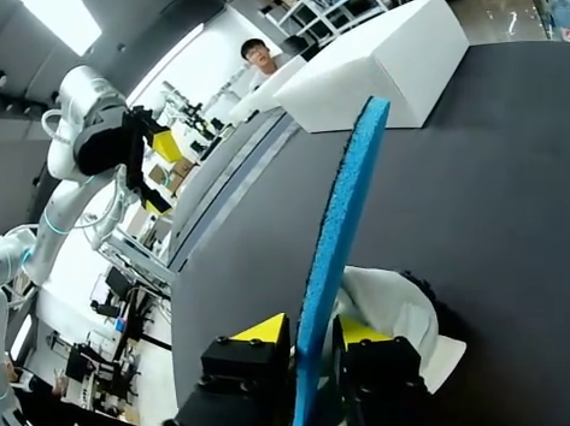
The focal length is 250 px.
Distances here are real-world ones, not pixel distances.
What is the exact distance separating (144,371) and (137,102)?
4443 mm

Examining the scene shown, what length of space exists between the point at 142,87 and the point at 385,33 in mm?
4692

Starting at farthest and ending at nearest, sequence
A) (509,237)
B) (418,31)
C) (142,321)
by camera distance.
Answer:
(142,321) → (418,31) → (509,237)

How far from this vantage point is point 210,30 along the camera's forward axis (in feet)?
12.14

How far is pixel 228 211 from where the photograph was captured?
0.79 metres

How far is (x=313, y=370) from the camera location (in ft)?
0.29

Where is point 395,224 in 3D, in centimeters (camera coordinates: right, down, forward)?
(12.7, 1.3, 27.1)

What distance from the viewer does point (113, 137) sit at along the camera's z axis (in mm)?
277

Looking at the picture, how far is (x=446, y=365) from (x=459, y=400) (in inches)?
1.82

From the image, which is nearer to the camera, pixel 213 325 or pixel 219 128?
pixel 213 325

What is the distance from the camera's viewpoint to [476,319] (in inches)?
5.71

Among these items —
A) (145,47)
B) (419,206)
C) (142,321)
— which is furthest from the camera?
(142,321)

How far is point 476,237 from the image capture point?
18.4cm

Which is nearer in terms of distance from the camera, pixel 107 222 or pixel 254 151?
pixel 254 151

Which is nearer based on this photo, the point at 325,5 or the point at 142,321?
the point at 325,5

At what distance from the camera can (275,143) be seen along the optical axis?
2.738ft

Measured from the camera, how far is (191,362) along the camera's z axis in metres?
0.43

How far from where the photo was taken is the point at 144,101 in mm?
3725

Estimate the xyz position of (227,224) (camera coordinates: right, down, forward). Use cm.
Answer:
(-16.8, 3.2, 72.3)

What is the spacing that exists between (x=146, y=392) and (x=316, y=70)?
393.9 centimetres

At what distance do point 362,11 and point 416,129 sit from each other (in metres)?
4.30

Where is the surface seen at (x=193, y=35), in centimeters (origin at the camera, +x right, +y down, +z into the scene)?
(-175.9, -322.4, 356.8)

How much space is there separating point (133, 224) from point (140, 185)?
4626mm
